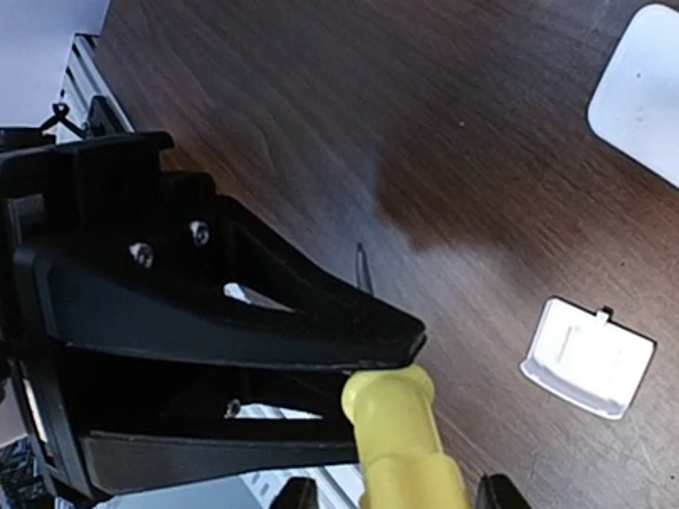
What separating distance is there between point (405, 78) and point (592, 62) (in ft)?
0.308

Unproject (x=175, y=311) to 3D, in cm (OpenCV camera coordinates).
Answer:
(-3.2, 1.2, 11.0)

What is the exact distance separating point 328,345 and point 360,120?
0.198 meters

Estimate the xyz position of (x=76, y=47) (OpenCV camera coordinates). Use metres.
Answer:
(-0.303, -0.225, 0.571)

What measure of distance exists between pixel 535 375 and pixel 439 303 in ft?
0.193

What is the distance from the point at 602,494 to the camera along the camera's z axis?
0.216 meters

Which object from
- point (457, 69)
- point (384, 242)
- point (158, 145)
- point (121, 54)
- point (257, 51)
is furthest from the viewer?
point (121, 54)

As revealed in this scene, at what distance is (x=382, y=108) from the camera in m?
0.276

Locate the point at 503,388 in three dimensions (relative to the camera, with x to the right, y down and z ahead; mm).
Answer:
(73, 62, 246)

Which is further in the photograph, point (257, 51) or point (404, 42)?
point (257, 51)

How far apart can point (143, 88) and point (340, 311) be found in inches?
15.76

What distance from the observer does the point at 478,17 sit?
9.10 inches

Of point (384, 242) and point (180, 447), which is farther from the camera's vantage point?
point (384, 242)

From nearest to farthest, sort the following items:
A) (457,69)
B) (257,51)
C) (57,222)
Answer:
(57,222)
(457,69)
(257,51)

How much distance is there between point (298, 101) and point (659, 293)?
218 millimetres

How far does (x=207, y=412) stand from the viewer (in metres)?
0.148

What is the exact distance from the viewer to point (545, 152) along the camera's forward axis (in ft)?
0.717

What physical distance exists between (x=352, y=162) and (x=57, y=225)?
0.184 metres

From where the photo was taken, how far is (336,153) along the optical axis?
0.302 metres

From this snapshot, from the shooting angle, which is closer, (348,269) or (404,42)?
(404,42)

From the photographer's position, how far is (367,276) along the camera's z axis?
29.6 cm

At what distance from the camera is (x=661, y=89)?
0.543 feet

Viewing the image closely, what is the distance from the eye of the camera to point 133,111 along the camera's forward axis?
0.474 m
